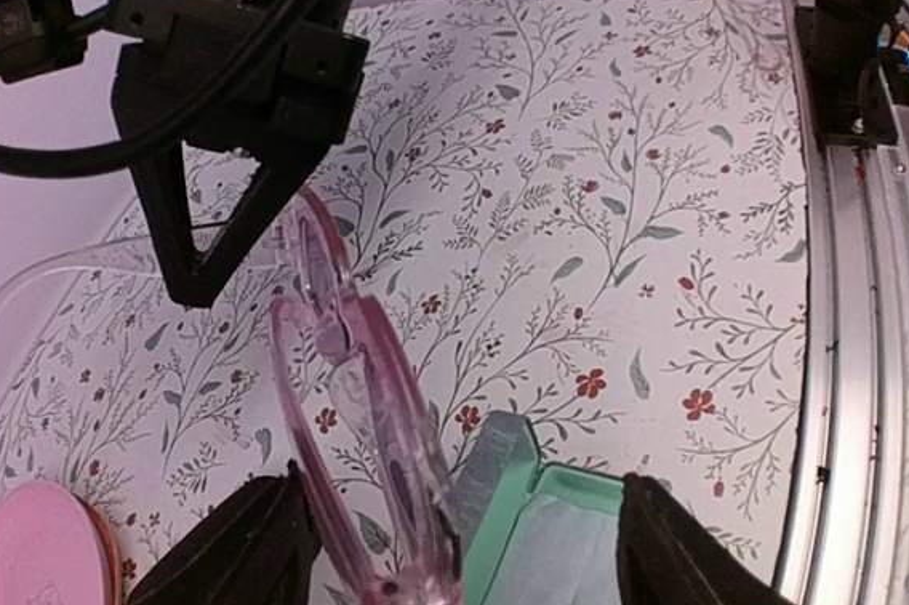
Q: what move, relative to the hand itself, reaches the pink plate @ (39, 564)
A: 33.4 centimeters to the left, 27.2 centimeters down and 7.8 centimeters forward
